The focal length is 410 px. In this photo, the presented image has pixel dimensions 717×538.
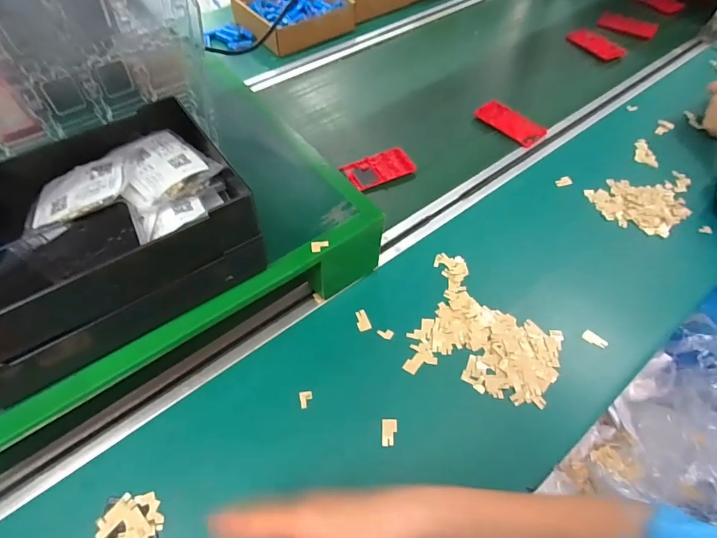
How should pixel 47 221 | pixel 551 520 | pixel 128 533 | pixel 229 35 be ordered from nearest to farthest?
pixel 551 520
pixel 47 221
pixel 128 533
pixel 229 35

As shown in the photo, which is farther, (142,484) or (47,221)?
(142,484)

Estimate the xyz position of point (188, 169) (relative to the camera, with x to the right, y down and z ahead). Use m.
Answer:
(-0.149, -0.086, 0.351)

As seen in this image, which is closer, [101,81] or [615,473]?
[101,81]

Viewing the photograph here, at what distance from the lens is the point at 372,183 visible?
0.642 meters

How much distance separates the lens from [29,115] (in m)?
0.332

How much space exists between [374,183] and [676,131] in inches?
22.74

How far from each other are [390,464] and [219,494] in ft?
0.583

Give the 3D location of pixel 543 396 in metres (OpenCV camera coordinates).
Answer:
(0.209, 0.145, 0.464)

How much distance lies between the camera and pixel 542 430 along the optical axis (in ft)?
1.467

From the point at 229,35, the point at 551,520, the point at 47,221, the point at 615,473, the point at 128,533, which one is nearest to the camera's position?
the point at 551,520

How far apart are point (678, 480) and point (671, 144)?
55.3 cm

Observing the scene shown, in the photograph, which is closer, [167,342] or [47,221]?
[47,221]

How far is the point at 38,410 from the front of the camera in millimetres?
328

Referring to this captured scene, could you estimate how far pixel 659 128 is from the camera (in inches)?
29.80

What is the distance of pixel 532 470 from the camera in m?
0.425

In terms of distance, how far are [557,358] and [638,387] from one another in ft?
0.967

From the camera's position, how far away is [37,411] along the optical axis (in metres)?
0.327

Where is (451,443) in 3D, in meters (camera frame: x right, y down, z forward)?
(0.100, 0.189, 0.440)

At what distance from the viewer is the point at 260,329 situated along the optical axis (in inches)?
19.21

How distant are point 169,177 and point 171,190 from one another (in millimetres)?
14

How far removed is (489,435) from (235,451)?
27.4 centimetres

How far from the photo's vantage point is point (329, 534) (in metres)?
0.288
